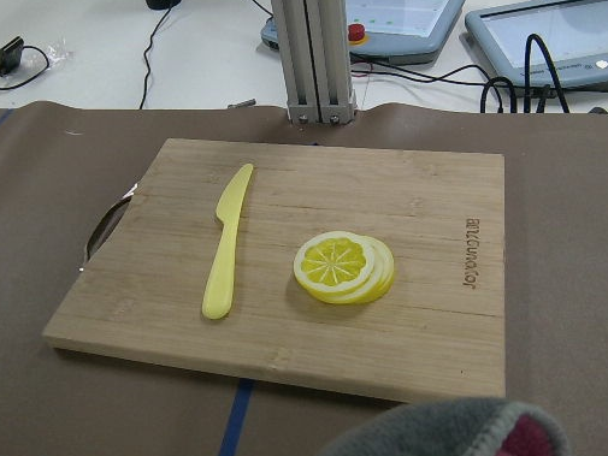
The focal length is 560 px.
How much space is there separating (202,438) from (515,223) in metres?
0.288

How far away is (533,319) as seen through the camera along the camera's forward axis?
384 millimetres

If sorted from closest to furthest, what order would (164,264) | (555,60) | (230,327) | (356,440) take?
(356,440)
(230,327)
(164,264)
(555,60)

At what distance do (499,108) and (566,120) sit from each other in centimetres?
12.5

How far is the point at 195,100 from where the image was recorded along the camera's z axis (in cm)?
84.5

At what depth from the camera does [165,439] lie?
363 mm

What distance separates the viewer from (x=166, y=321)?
40.8 cm

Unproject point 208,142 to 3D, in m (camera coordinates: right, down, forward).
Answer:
(-0.094, -0.085, 0.555)

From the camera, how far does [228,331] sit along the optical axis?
1.295ft

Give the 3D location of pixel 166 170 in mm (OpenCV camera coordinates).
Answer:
(-131, -55, 533)

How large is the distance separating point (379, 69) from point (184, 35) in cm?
38.5

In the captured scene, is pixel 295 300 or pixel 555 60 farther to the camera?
pixel 555 60

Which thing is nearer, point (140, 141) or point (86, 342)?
point (86, 342)

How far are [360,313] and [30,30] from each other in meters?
1.024

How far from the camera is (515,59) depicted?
74.7cm

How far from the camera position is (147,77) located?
0.914 metres

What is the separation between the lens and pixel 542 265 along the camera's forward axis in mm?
415

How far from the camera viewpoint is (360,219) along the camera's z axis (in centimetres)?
45.2

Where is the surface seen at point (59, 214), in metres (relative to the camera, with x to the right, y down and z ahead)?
(-0.232, -0.013, 0.535)

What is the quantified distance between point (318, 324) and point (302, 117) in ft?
0.840

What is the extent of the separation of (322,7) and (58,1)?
0.935 meters

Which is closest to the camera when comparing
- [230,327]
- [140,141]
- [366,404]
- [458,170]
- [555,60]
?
[366,404]
